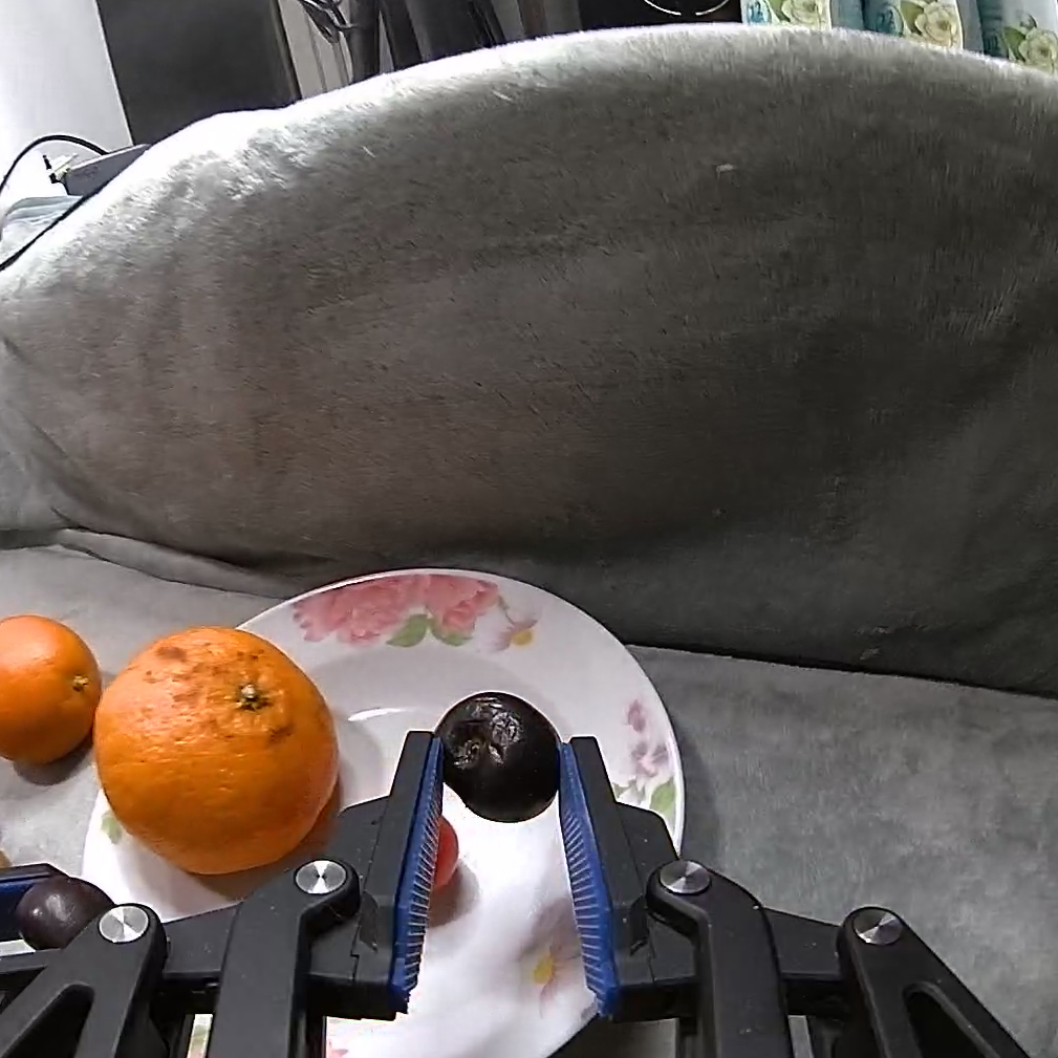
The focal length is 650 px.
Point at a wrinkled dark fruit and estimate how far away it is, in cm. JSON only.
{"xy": [497, 740], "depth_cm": 11.7}
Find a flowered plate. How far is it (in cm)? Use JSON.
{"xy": [392, 645], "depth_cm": 22.1}
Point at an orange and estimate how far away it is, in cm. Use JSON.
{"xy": [212, 735], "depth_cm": 15.0}
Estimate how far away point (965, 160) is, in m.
0.089
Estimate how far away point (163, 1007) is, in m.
0.062
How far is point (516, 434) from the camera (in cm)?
18.2
